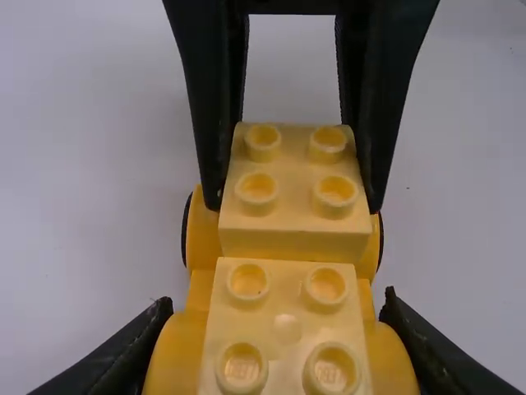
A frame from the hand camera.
Query: How far forward is the curved orange-yellow plastic block located at [203, 247], measured from the fingertips along where the gripper points in inches?
Result: It's 0.2 inches.
Query: For alignment with the curved orange-yellow plastic block located at [203, 247], how should the TCP move across and up or down in its own frame in inches?
Result: Move 0.8 inches left and 0.8 inches up.
